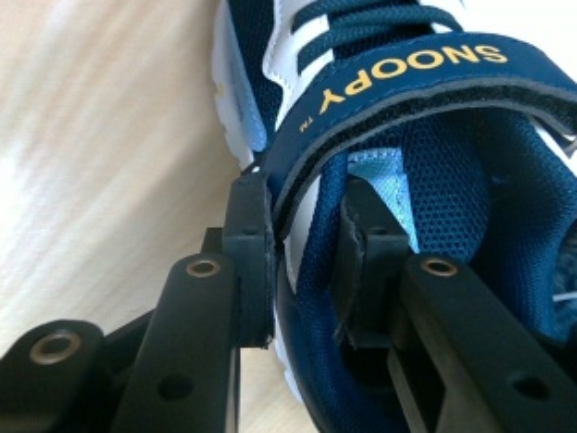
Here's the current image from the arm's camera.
- spatial distance the SNOOPY strap at (405,73) to the spot at (368,298) (centimetres): 5.0
- depth separation the SNOOPY strap at (405,73) to the spot at (195,71) (centimetres): 8.0
- distance from the spot at (265,411) to the spot at (235,36) (centimetres): 16.2
